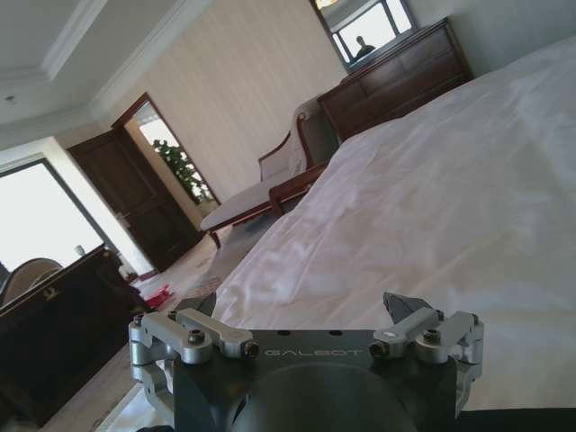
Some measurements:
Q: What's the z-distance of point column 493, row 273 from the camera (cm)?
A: about 38.8 cm
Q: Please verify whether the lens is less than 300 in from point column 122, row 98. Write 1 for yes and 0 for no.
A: 1
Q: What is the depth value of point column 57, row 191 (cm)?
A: about 485.7 cm
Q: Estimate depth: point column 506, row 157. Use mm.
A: about 596 mm
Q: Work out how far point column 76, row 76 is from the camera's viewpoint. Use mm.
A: about 3918 mm
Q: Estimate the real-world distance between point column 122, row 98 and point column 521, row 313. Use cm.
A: about 513.4 cm
